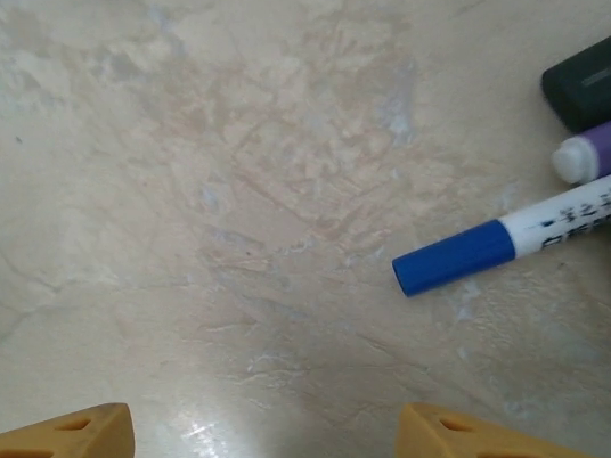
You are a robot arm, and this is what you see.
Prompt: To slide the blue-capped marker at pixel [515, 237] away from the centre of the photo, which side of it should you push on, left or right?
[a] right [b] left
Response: [b]

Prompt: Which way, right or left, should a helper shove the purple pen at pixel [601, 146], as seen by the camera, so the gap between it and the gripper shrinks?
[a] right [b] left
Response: [b]

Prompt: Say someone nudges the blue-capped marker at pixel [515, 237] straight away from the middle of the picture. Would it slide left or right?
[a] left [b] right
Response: [b]

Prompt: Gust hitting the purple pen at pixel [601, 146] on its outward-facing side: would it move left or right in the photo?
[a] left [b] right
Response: [a]

